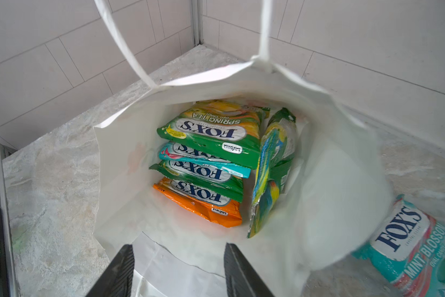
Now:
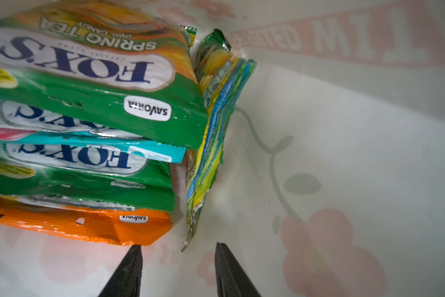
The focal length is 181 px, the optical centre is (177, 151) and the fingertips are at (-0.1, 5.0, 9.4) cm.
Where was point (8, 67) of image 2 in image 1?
[184, 132]
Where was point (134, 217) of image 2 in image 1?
[219, 210]
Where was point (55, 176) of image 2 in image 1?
[186, 177]
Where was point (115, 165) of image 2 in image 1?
[213, 177]
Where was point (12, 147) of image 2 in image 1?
[171, 163]
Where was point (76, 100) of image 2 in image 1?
[204, 143]
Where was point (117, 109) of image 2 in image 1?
[219, 148]
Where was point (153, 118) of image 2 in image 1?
[233, 152]
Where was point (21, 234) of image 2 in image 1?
[168, 201]
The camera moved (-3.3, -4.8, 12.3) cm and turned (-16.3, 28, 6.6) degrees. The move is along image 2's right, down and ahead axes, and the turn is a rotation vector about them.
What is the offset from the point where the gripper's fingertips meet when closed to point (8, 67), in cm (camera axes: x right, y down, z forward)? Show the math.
Same point in image 1: (184, 132)
Lens distortion: small
Corrected for the turn = (184, 132) rotated by (16.3, -28, -6.6) degrees = (79, 75)
Disparity in x = 79 - 8 = 71 px
Pixels from centre = 79 - 177 = -98 px
Depth = (focal length * move right - pixels from centre * move ahead) / disparity = (181 * (-3.3) - (-98) * 12.3) / 71 = (-597.3 - (-1205.4)) / 71 = 608.1 / 71 = 8.6 cm
Right of the camera ~ -8.0 cm
Down from the camera ~ -3.7 cm
Offset = (right, down, depth) - fingertips = (-8.0, -3.7, 8.6) - (-0.1, 5.0, 9.4) = (-7.9, -8.7, -0.8) cm
Would closing now pinch that exact spot? no
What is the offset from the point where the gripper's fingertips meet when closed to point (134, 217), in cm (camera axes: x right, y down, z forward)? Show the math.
Same point in image 1: (219, 210)
Lens distortion: small
Corrected for the turn = (219, 210) rotated by (16.3, -28, -6.6) degrees = (132, 156)
Disparity in y = 156 - 217 = -61 px
Pixels from centre = 156 - 151 = 5 px
Depth = (focal length * move down - pixels from centre * move ahead) / disparity = (181 * (-4.8) - 5 * 12.3) / (-61) = (-868.8 - 61.5) / (-61) = -930.3 / (-61) = 15.3 cm
Right of the camera ~ -3.6 cm
Down from the camera ~ 5.1 cm
Offset = (right, down, depth) - fingertips = (-3.6, 5.1, 15.3) - (-0.1, 5.0, 9.4) = (-3.5, 0.1, 5.9) cm
Would closing now pinch that exact spot? no
